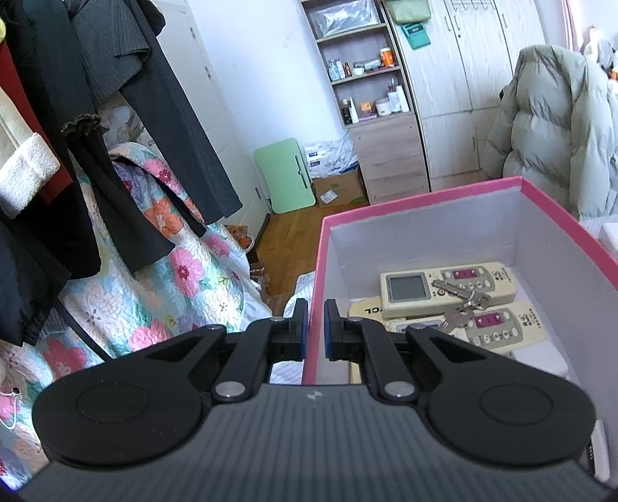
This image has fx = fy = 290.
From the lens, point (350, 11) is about 4 feet away.
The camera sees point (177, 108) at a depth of 2 feet.
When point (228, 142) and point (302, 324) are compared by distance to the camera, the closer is point (302, 324).
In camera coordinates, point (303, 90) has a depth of 6 feet.
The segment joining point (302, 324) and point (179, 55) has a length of 7 feet.
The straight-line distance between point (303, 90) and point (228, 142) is 2 feet.
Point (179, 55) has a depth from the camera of 5 feet.
